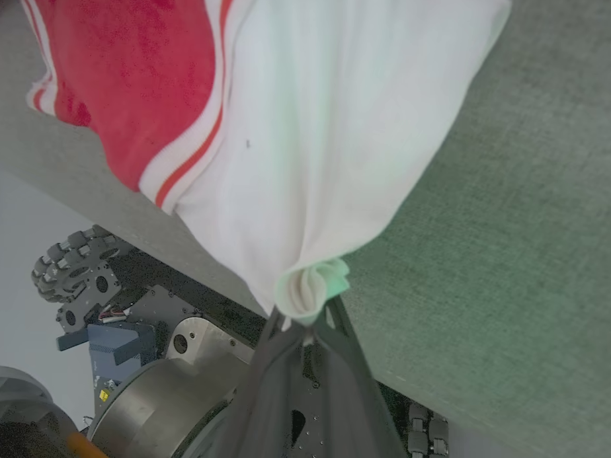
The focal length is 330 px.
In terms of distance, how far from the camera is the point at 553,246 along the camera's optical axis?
3.87 inches

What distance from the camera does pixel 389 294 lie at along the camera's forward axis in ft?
0.401

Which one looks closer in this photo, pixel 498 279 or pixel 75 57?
pixel 498 279

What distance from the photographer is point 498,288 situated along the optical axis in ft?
0.350

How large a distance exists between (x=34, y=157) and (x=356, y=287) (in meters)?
0.219

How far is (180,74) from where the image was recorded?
119 mm

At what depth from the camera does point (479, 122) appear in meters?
0.099

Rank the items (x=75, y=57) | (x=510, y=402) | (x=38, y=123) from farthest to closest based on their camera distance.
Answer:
(x=38, y=123)
(x=75, y=57)
(x=510, y=402)

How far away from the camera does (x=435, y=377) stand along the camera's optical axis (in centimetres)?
12.4

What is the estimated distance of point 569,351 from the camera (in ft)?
0.337

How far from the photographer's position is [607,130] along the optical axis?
88 mm

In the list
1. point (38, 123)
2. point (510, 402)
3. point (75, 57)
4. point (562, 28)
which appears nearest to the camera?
point (562, 28)

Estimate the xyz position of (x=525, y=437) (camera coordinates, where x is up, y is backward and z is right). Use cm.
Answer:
(-7.5, -11.7, 7.9)

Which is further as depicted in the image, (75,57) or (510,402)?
(75,57)

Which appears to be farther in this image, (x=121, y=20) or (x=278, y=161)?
(x=121, y=20)

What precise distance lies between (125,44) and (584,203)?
0.171m

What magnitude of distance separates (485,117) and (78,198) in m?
0.218

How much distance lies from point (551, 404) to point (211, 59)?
6.46 inches

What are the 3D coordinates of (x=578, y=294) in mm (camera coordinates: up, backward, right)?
(-20, -98, 82)

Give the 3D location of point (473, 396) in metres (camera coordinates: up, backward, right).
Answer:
(-0.061, -0.119, 0.061)

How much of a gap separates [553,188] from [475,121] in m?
0.029

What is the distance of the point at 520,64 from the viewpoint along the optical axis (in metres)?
0.092
